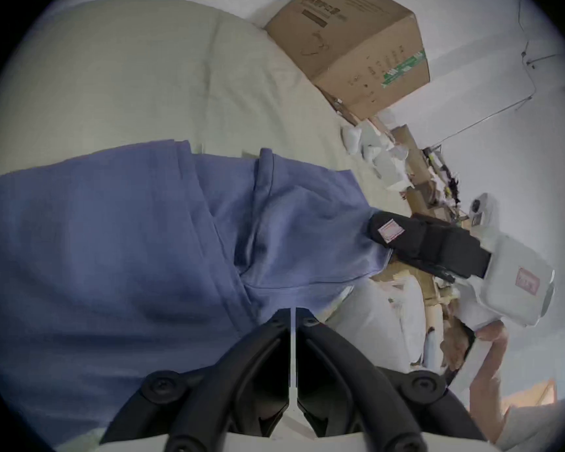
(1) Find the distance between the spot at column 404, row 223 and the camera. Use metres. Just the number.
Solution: 0.153
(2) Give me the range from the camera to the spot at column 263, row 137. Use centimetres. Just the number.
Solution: 21.6
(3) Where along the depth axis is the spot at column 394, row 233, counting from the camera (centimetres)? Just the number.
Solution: 15.8
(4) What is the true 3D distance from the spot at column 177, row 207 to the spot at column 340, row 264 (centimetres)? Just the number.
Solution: 14.4
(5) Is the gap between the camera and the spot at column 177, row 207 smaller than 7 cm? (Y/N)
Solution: N.
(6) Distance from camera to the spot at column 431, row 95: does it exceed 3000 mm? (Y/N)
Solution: N.
